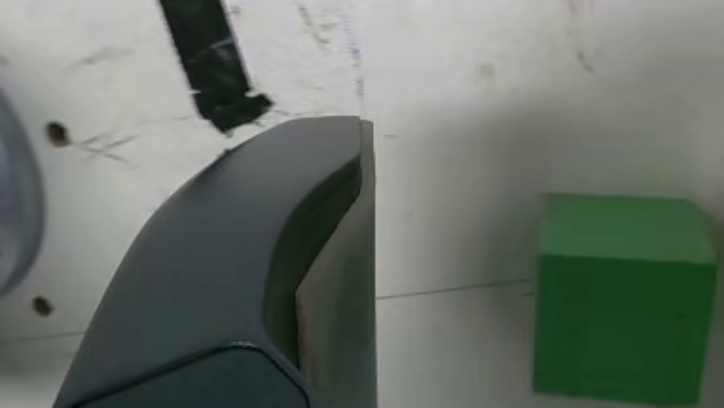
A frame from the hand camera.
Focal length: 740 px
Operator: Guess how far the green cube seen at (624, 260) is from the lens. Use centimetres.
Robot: The camera is 17.0 centimetres from the green cube seen at (624, 260).
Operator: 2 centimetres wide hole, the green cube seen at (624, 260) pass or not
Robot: Nope.
